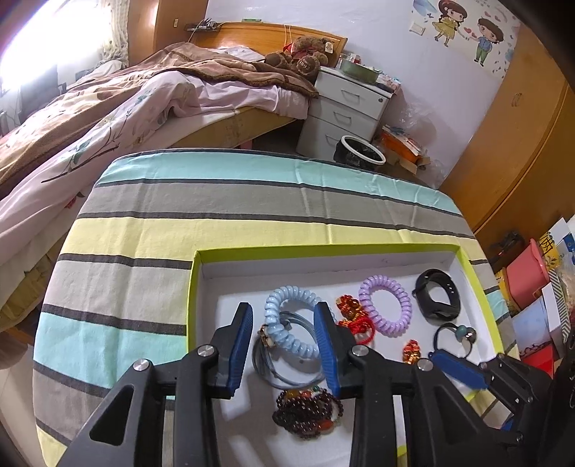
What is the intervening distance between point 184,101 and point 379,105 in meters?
0.89

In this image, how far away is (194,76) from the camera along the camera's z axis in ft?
1.76

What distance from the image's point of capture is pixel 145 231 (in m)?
0.17

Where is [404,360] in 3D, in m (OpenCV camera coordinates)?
(0.095, 0.086, 0.142)

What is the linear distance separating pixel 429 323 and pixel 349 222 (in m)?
0.13

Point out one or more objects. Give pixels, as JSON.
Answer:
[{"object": "dark garnet bead bracelet", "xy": [306, 413]}, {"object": "pale-blue spiral coil bracelet", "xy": [288, 323]}, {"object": "grey bangle", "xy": [266, 363]}]

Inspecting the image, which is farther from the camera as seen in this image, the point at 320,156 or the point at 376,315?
the point at 320,156

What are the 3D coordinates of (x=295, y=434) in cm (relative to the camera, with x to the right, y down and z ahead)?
(0.6, 11.4, 10.2)

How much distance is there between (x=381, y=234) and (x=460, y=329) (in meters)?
0.14

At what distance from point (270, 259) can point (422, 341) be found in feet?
0.50

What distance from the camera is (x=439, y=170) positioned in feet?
4.10

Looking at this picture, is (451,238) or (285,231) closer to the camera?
(285,231)

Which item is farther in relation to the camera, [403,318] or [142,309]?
[403,318]

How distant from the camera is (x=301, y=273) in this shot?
0.17m

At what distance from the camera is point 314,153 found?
1.22m

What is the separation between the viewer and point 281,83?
806 millimetres

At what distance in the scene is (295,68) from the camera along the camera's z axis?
0.89m

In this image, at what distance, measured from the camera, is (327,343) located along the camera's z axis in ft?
0.28
